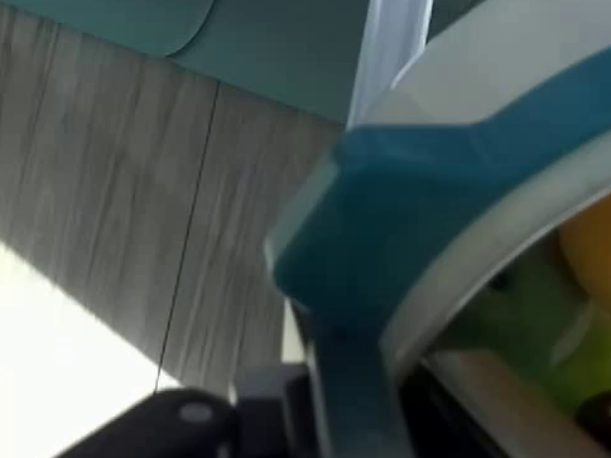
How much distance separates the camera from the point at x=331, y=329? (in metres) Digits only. 0.13
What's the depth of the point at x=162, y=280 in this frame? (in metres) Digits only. 2.15
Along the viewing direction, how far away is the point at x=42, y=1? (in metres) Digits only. 1.88
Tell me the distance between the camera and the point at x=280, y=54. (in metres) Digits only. 2.17
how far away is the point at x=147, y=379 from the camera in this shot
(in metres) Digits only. 2.18
